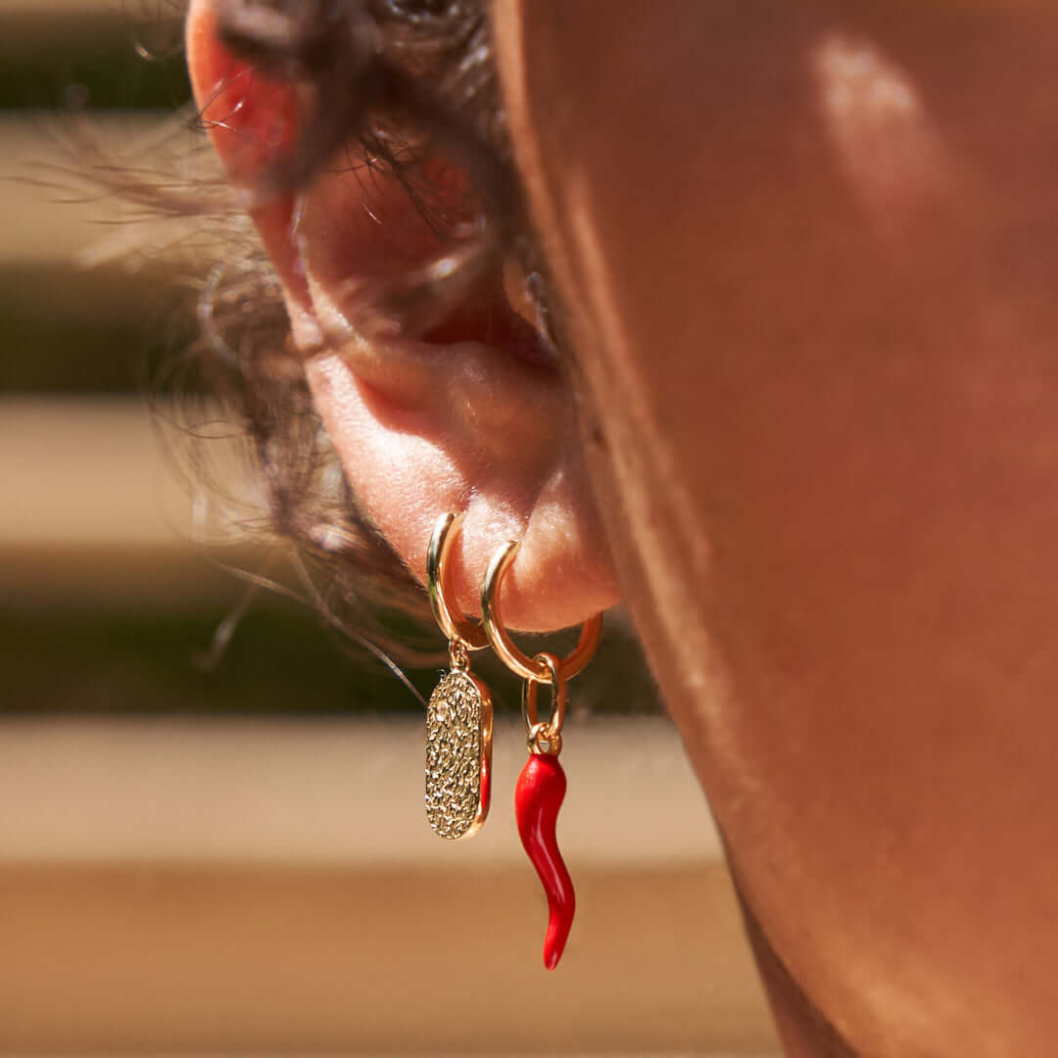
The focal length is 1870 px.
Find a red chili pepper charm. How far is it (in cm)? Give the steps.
Pixel: (544, 844)
Opposite edges: (536, 753), (556, 965)
Size in pixels = √((556 - 536)² + (965 - 753)²) = 213 px
Actual size ≈ 1.9 cm
Distance from the camera = focal length × actual size / size in pixels = 1870 × 1.9 / 213 = 16.7 cm
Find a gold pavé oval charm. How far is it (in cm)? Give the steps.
Pixel: (458, 755)
Opposite edges: (456, 838), (460, 669)
Size in pixels = √((460 - 456)² + (838 - 669)²) = 169 px
Actual size ≈ 1.5 cm
Distance from the camera = focal length × actual size / size in pixels = 1870 × 1.5 / 169 = 16.6 cm
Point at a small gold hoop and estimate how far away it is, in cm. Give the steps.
Pixel: (507, 644)
Opposite edges: (485, 574), (574, 675)
Size in pixels = √((574 - 485)² + (675 - 574)²) = 135 px
Actual size ≈ 1.2 cm
Distance from the camera = focal length × actual size / size in pixels = 1870 × 1.2 / 135 = 16.6 cm
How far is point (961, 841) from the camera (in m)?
0.122
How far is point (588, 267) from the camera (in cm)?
12.8
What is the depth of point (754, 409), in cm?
12.2
